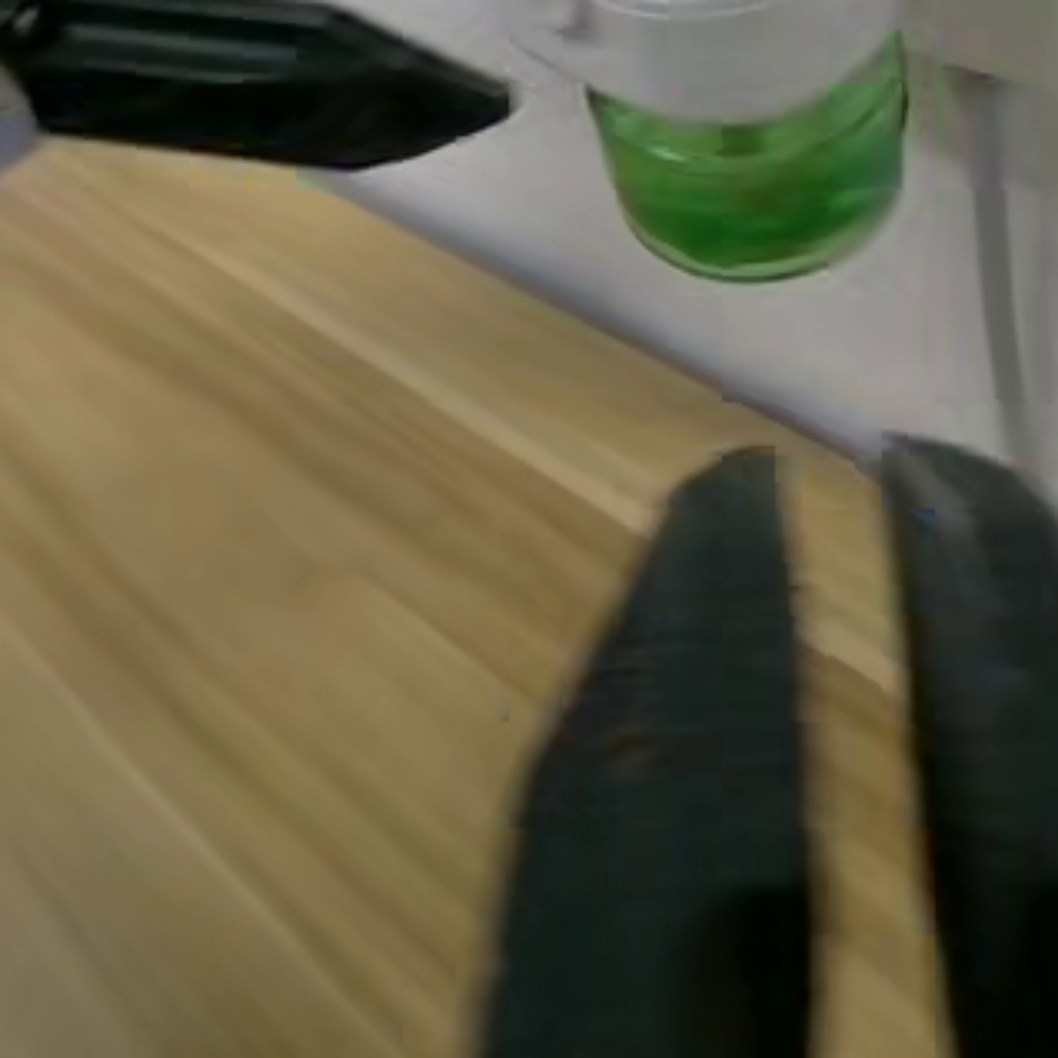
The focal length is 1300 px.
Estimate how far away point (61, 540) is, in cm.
46.0
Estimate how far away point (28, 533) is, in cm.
46.2
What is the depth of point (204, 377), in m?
0.501
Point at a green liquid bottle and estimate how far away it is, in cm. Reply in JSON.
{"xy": [753, 171], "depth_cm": 16.0}
